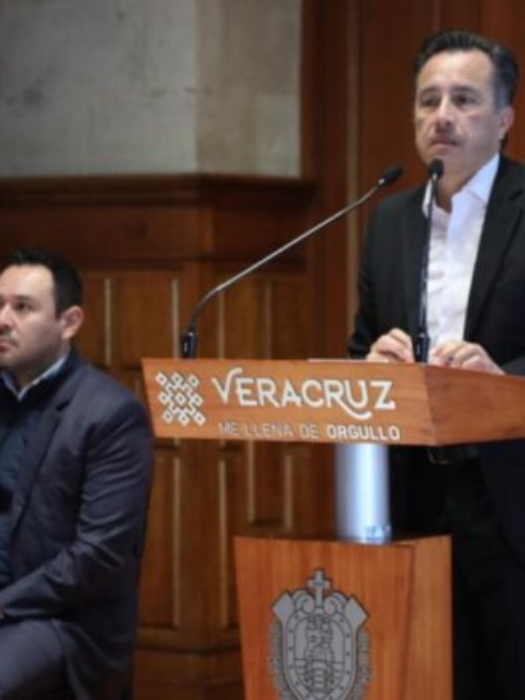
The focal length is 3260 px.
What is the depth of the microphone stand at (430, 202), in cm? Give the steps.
Endpoints: (436, 159), (419, 362)
True span ≈ 31.3 cm
Span in pixels = √((436 - 419)² + (362 - 159)²) = 204 px
Depth = focal length · true span / span in pixels = 3260 · 31.3 / 204 = 500.2 cm
